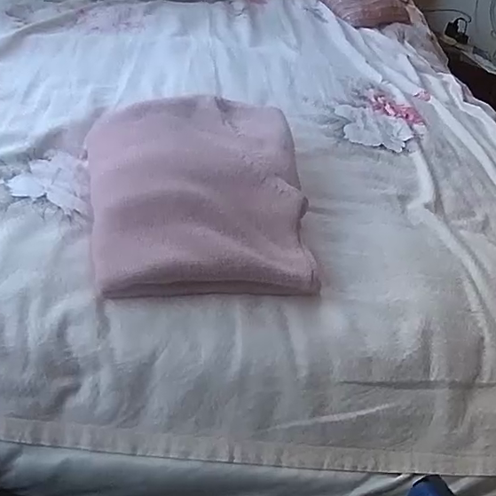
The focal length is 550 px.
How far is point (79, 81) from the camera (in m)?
0.75
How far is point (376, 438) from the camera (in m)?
0.49
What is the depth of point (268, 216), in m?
0.54
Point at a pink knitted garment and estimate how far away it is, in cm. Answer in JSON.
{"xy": [200, 199], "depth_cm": 53.1}
